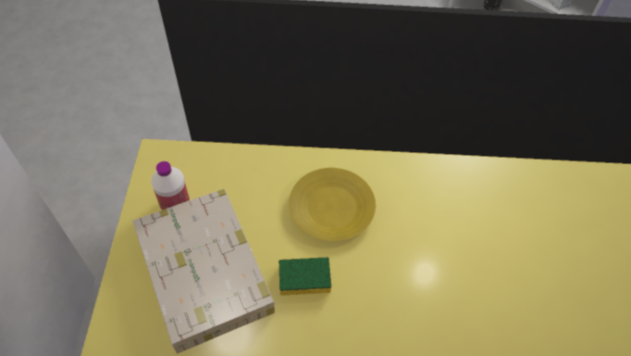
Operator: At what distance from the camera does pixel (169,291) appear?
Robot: Around 1.121 metres.
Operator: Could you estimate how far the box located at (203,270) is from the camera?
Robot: Around 1.148 metres.
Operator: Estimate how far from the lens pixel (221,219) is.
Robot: Around 1.216 metres.
